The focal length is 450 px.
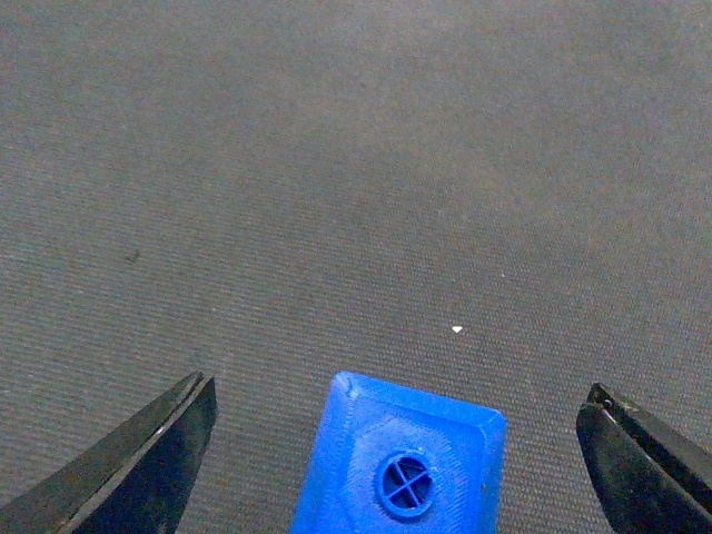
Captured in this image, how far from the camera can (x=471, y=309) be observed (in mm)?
194

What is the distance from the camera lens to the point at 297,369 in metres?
0.178

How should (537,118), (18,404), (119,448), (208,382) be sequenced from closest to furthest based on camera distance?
(119,448) → (208,382) → (18,404) → (537,118)

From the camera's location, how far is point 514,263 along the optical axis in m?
0.206

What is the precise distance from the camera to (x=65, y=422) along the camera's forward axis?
166mm

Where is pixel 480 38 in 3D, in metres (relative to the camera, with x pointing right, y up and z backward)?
(0.075, 0.155, -0.289)

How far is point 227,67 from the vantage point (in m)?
0.265

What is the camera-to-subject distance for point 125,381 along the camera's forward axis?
174 millimetres

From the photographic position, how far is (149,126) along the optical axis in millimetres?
240

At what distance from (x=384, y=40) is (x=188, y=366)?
0.753ft

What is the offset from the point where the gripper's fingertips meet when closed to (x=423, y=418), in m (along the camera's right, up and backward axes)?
(0.005, -0.011, -0.005)

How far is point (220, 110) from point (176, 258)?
0.315ft

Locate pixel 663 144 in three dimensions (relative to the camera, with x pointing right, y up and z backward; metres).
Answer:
(0.167, 0.074, -0.247)

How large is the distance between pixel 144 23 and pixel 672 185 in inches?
12.77

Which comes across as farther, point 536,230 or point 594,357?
point 536,230

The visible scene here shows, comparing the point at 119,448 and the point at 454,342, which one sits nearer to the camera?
the point at 119,448

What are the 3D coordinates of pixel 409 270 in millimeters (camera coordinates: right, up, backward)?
(20, 3, -202)

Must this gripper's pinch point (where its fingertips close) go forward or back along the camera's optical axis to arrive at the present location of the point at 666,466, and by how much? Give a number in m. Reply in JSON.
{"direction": "back", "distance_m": 0.026}

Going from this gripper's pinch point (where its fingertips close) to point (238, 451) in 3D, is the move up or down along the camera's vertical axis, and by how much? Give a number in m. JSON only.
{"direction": "down", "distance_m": 0.041}

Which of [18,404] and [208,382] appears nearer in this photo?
[208,382]

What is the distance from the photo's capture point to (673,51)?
11.37 inches

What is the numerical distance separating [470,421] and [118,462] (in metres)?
0.074

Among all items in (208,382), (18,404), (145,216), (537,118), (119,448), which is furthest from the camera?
(537,118)

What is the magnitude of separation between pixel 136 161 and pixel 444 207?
0.517ft

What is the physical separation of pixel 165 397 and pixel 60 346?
12.5cm

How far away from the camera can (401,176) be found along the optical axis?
0.229 metres

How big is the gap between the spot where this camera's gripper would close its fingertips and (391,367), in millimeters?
81
